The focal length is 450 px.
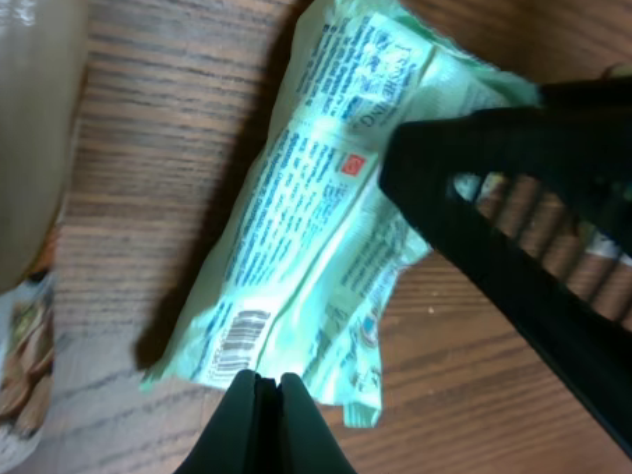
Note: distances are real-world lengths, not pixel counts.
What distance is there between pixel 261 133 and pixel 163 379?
8.1 cm

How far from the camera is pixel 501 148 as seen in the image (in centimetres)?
8.5

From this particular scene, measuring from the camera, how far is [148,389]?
136 mm

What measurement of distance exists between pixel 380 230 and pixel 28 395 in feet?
0.322

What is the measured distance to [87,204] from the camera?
0.111 metres

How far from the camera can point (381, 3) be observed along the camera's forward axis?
10.2 centimetres

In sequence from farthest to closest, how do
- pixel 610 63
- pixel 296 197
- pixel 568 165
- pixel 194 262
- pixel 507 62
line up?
pixel 610 63 → pixel 507 62 → pixel 194 262 → pixel 296 197 → pixel 568 165

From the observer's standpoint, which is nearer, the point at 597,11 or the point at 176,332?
the point at 176,332

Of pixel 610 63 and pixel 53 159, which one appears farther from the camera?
pixel 610 63

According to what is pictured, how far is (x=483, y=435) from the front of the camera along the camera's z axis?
0.746 ft

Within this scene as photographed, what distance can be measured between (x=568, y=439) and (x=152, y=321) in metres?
0.248

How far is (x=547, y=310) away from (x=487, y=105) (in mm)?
55

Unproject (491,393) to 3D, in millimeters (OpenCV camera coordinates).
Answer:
(81, 73, 219)

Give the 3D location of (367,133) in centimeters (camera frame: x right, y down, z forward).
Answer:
(1.2, -2.5, 10.9)

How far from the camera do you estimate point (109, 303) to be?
12.2 cm

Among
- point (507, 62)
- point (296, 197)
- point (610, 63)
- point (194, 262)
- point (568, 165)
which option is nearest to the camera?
point (568, 165)

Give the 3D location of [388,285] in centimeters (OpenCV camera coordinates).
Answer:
(1.9, 1.3, 12.7)

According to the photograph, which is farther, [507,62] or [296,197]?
[507,62]

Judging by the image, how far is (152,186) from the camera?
11.7 cm

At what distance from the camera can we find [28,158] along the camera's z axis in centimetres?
8.3

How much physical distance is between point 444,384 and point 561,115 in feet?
0.489

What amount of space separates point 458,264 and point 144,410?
0.105 m

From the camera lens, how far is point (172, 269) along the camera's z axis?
127mm
